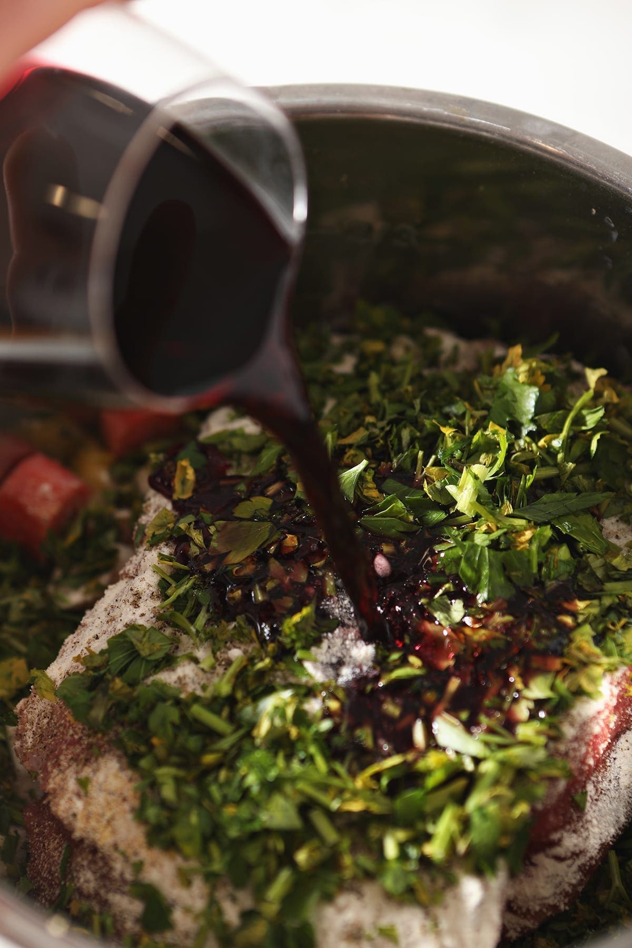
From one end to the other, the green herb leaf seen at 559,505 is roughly 20 millimeters.
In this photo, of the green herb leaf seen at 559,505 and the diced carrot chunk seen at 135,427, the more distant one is the diced carrot chunk.
